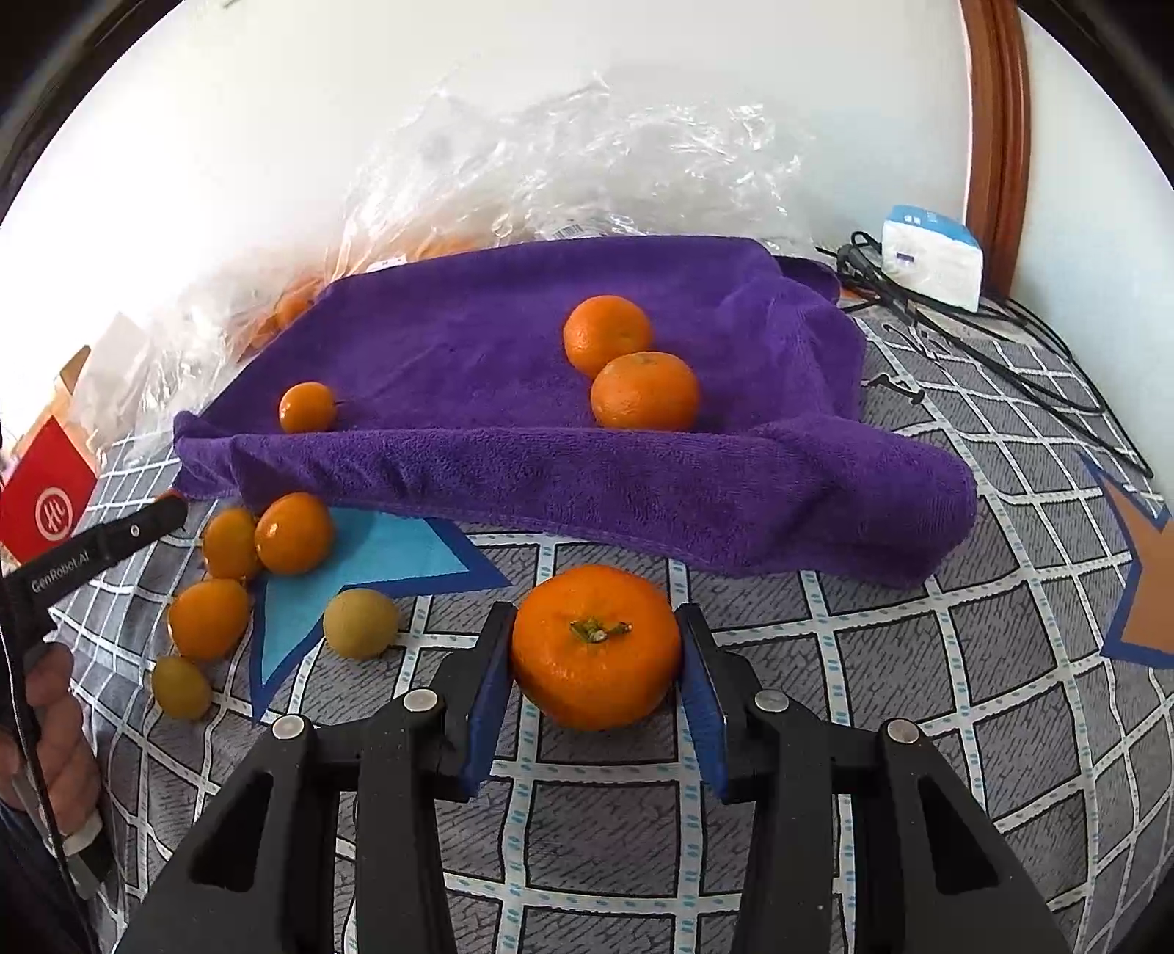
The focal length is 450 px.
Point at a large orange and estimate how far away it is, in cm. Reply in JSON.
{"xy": [596, 646], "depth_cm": 9.2}
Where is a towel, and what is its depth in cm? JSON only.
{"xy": [514, 412], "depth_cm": 19.9}
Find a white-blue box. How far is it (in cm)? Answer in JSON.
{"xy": [932, 254], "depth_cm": 23.9}
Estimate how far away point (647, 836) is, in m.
0.09
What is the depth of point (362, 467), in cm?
15.6
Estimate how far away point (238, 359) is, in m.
0.30
